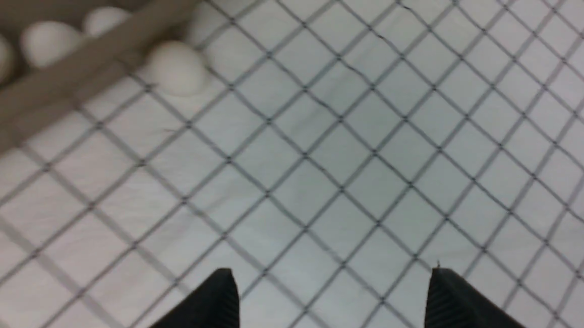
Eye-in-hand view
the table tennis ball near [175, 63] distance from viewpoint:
35.3 centimeters
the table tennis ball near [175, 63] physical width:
4.1 centimeters
